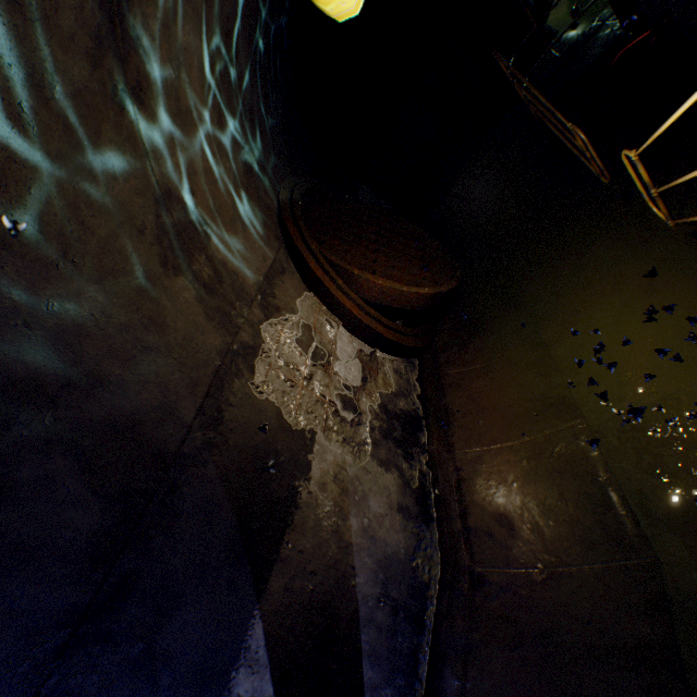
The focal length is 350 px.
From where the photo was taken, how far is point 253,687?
1997 millimetres

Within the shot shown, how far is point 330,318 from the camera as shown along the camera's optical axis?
404 cm

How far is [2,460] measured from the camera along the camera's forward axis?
1384mm

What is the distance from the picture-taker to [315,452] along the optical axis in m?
2.80

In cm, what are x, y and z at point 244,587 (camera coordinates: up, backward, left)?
(-143, -209, 62)

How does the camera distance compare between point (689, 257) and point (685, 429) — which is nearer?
point (685, 429)

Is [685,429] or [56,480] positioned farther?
[685,429]

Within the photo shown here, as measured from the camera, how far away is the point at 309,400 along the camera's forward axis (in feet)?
10.1

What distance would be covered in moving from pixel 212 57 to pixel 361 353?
3.01 meters

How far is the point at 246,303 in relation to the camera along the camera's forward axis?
302cm

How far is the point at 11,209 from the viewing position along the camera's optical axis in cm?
135

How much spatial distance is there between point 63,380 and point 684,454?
4.26m

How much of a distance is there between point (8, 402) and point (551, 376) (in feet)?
14.8

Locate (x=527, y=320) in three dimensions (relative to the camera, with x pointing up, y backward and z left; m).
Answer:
(0.38, -4.72, -2.43)

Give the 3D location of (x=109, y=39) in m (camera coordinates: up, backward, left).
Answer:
(1.53, -1.72, 1.18)

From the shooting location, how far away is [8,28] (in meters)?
1.25

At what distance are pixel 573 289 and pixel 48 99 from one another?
17.3 feet

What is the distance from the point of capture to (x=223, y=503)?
6.98ft

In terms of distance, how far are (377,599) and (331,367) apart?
6.48ft

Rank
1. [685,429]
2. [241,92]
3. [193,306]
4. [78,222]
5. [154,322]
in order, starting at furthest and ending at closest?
[241,92], [685,429], [193,306], [154,322], [78,222]

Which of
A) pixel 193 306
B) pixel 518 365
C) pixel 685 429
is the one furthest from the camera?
pixel 518 365

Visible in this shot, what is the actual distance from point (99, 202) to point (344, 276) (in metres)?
2.60

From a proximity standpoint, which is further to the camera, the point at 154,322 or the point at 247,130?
the point at 247,130
